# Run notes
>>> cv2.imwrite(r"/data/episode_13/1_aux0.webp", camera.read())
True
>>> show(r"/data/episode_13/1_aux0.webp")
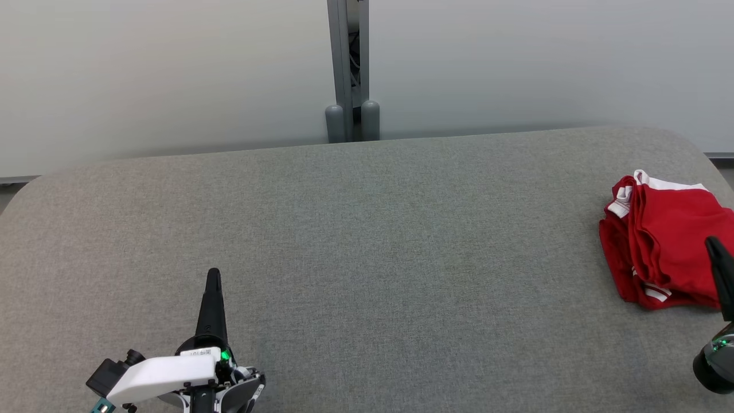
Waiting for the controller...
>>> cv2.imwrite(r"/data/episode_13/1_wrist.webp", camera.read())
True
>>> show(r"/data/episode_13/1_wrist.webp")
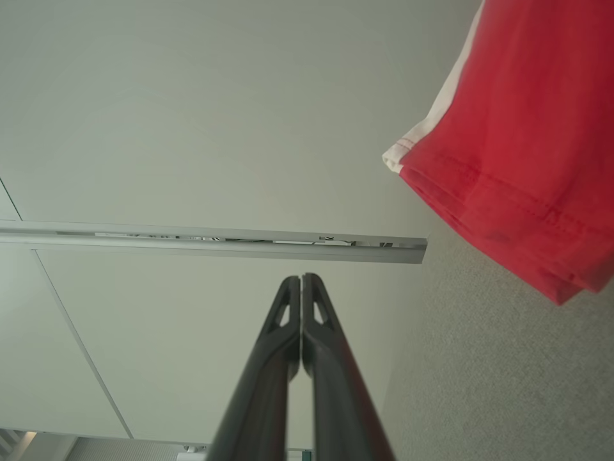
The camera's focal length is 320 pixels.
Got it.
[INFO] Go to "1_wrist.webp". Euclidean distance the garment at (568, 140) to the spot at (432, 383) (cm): 32.9
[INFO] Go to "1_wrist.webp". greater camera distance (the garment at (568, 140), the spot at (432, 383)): spot at (432, 383)
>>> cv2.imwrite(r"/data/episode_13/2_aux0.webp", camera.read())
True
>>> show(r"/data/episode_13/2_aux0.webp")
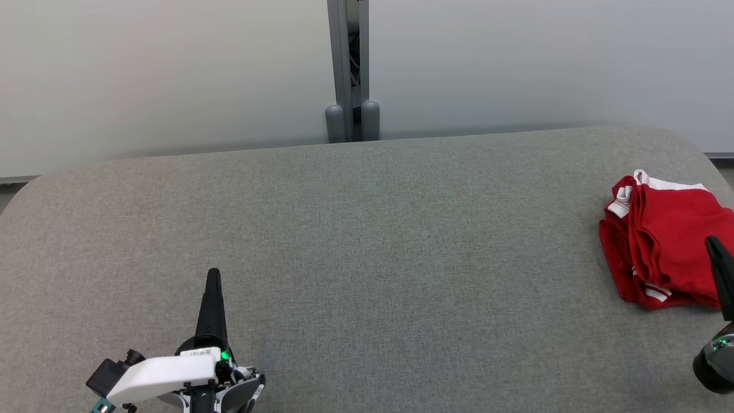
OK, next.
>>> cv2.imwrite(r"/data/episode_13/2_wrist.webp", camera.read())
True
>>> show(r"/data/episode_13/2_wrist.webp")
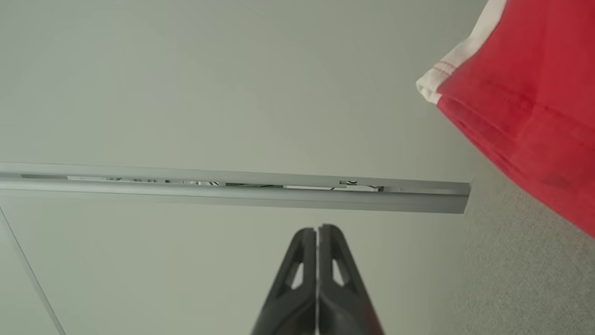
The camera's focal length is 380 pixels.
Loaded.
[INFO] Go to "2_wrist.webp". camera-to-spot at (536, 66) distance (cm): 16.7
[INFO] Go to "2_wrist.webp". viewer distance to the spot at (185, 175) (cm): 79.6
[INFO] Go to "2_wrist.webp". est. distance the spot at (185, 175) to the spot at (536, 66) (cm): 71.6
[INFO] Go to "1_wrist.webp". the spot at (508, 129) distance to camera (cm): 15.2
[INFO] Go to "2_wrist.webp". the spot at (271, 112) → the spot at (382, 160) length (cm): 23.0
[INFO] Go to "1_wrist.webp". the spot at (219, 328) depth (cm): 92.0
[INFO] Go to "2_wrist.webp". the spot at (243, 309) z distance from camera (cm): 95.1
